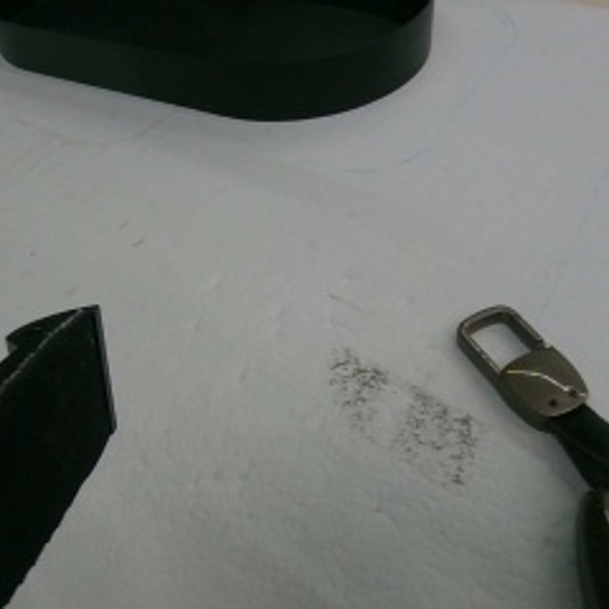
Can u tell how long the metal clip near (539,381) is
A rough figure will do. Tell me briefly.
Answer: Probably 4 cm.
